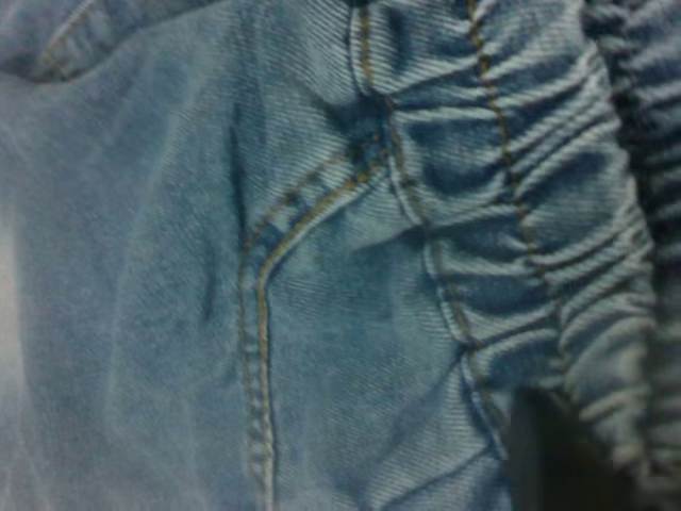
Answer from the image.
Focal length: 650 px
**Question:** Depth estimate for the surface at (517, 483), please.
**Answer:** approximately 12.5 centimetres

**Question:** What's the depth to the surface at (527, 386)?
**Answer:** approximately 13.0 centimetres

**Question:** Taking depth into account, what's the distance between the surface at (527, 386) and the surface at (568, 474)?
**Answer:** approximately 3.7 centimetres

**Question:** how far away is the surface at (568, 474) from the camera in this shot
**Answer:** approximately 9.3 centimetres

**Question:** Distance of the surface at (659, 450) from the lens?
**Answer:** approximately 10.9 centimetres

